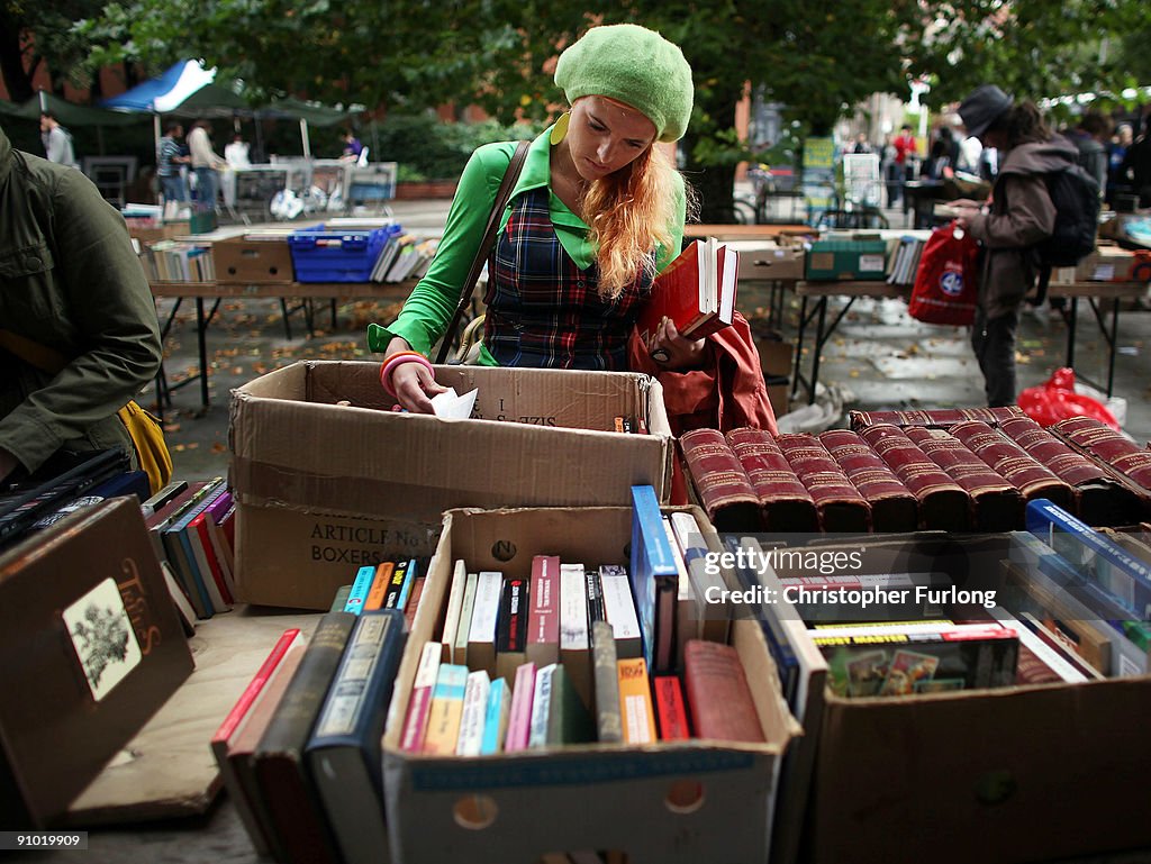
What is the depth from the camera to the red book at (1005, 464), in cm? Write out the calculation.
Edges: (965, 421), (1068, 510)
Real size across the line of sight ≈ 29.8 cm
Size in pixels = √((1068 - 965)² + (510 - 421)²) = 136 px
Focal length ≈ 810 px
Distance = focal length · real size / size in pixels = 810 · 29.8 / 136 = 177.5 cm
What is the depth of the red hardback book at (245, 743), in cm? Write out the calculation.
Edges: (296, 629), (262, 858)
Real size across the line of sight ≈ 35.0 cm
Size in pixels = √((296 - 262)² + (858 - 629)²) = 232 px
Distance = focal length · real size / size in pixels = 810 · 35.0 / 232 = 122.2 cm
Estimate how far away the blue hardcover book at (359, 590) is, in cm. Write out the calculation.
Edges: (367, 565), (352, 613)
Real size across the line of sight ≈ 9.8 cm
Size in pixels = √((367 - 352)² + (613 - 565)²) = 50 px
Distance = focal length · real size / size in pixels = 810 · 9.8 / 50 = 158.8 cm
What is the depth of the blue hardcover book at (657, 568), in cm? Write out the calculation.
Edges: (651, 486), (650, 675)
Real size across the line of sight ≈ 31.5 cm
Size in pixels = √((651 - 650)² + (675 - 486)²) = 189 px
Distance = focal length · real size / size in pixels = 810 · 31.5 / 189 = 135.0 cm
